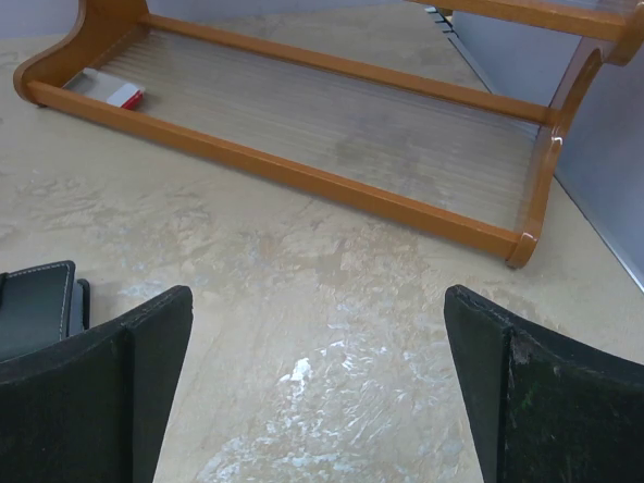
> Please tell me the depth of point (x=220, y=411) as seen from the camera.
approximately 0.249 metres
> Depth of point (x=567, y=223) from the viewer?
approximately 0.343 metres
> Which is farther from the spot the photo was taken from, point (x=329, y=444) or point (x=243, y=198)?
point (x=243, y=198)
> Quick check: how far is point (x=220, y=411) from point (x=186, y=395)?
approximately 0.024 metres
